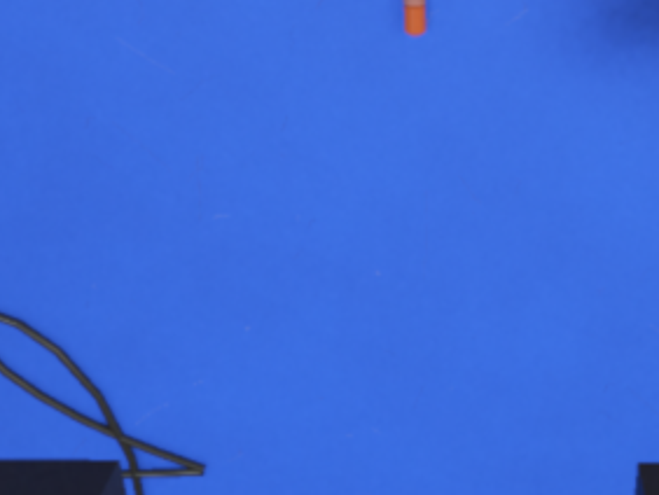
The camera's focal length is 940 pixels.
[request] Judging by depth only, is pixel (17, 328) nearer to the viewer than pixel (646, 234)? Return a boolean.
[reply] False
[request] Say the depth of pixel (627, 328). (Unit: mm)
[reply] Around 346 millimeters.
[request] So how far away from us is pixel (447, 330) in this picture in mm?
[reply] Around 357 millimeters.
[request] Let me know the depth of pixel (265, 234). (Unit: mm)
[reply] Pixel (265, 234) sits about 347 millimeters away.
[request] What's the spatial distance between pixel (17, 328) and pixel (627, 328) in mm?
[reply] Looks like 228 millimeters.
